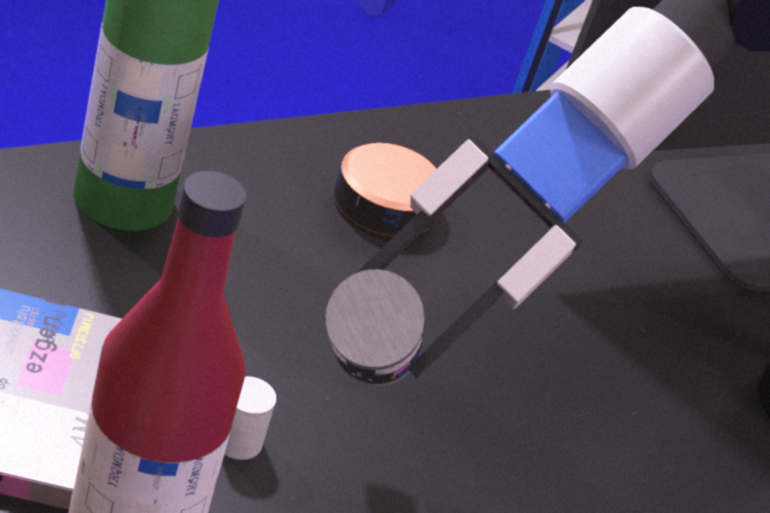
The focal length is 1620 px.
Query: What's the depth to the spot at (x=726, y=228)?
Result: 1.398 metres
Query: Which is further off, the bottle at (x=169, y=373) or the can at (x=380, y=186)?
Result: the can
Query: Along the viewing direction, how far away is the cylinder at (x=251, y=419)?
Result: 1.038 metres
